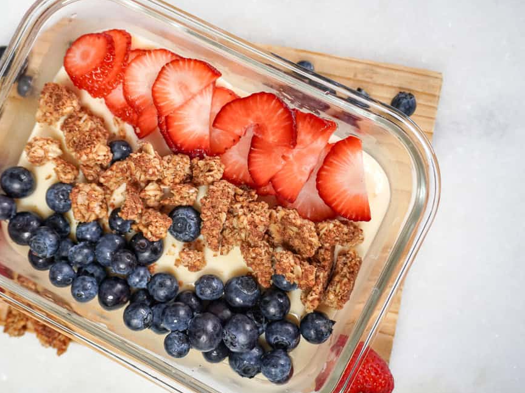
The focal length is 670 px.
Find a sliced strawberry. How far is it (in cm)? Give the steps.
Location: (302, 154)
Endpoints: (282, 198), (320, 118)
Size in the image = sqrt((320 - 282)**2 + (198 - 118)**2) = 89 px
Real size ~ 3.5 cm
Distance = focal length * real size / size in the image = 670 * 3.5 / 89 = 26.3 cm
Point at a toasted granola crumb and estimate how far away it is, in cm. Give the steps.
Location: (215, 212)
Endpoints: (209, 247), (221, 180)
Size in the image = sqrt((221 - 209)**2 + (247 - 180)**2) = 68 px
Real size ~ 2.6 cm
Distance = focal length * real size / size in the image = 670 * 2.6 / 68 = 25.6 cm
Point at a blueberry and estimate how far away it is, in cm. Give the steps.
Location: (205, 332)
Endpoints: (201, 351), (208, 313)
Size in the image = sqrt((208 - 201)**2 + (351 - 313)**2) = 39 px
Real size ~ 1.5 cm
Distance = focal length * real size / size in the image = 670 * 1.5 / 39 = 25.8 cm
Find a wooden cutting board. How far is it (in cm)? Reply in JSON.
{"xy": [328, 67], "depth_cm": 29.3}
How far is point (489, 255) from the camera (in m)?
0.301
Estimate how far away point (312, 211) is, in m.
0.268
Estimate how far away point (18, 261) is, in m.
0.291
